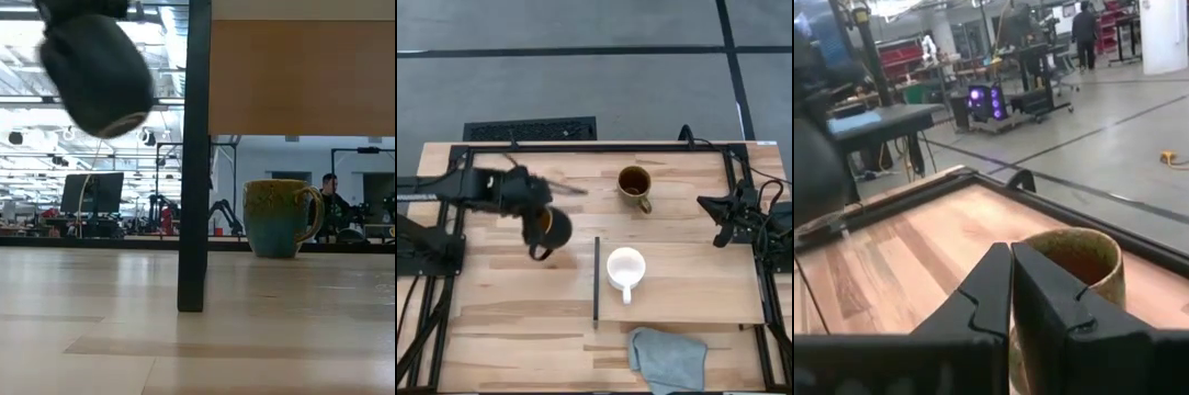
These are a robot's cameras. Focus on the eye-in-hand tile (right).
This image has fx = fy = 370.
Operator: How far past the fingertips, in the pointing direction, is the olive mug at pixel (1080, 259)?
Robot: about 208 millimeters
Operator: How should I move — left/right, up/down — so the gripper aims at the olive mug at pixel (1080, 259)?
Robot: 90 millimeters right, 124 millimeters down
